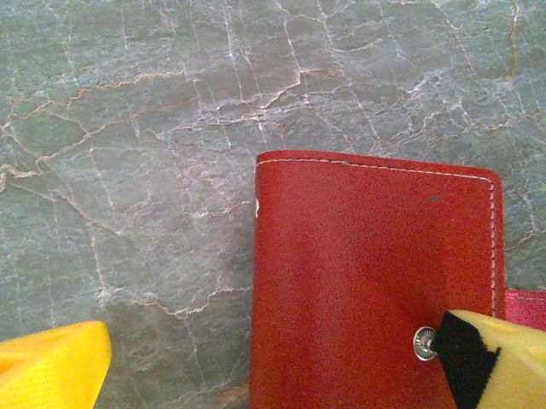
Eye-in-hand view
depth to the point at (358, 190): 9 cm
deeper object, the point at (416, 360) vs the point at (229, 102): the point at (229, 102)
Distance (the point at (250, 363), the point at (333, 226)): 5 cm
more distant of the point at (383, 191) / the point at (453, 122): the point at (453, 122)
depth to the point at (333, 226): 9 cm
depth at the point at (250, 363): 10 cm
